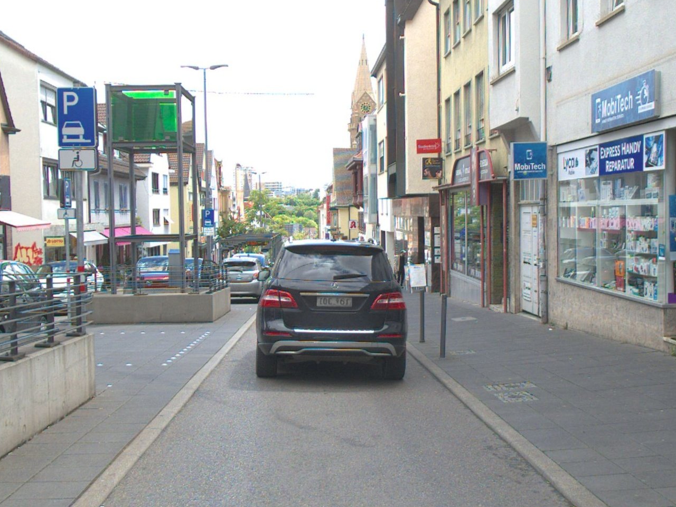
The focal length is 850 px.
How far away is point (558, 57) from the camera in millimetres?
16173

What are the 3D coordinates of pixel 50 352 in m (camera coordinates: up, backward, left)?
(-0.84, -7.57, 2.55)

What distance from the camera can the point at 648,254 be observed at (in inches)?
511

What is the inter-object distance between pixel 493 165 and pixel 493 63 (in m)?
2.36

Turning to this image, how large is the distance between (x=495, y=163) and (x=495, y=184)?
58 cm

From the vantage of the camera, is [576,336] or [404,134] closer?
[576,336]

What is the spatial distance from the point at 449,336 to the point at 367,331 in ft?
20.8

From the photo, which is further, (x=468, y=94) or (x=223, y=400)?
(x=468, y=94)

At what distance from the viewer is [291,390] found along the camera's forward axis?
9.89 meters

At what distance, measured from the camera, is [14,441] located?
658 centimetres

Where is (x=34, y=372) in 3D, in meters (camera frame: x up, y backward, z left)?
(-0.94, -7.10, 2.53)

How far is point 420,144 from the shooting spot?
29034 mm

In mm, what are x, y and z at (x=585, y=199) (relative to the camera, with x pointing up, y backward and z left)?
(910, -15013, -4350)

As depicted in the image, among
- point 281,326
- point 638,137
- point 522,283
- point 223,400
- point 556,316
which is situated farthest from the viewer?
point 522,283

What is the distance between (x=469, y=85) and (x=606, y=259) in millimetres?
12012

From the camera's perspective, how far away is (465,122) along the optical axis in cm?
2540

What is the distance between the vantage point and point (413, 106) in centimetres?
3278

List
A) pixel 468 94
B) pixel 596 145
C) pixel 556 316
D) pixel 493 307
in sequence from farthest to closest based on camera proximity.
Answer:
pixel 468 94, pixel 493 307, pixel 556 316, pixel 596 145

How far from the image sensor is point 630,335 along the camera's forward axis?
510 inches

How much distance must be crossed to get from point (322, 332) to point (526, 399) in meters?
2.37

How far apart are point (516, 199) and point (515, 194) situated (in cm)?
14

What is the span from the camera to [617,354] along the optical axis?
1155cm

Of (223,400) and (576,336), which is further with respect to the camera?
(576,336)
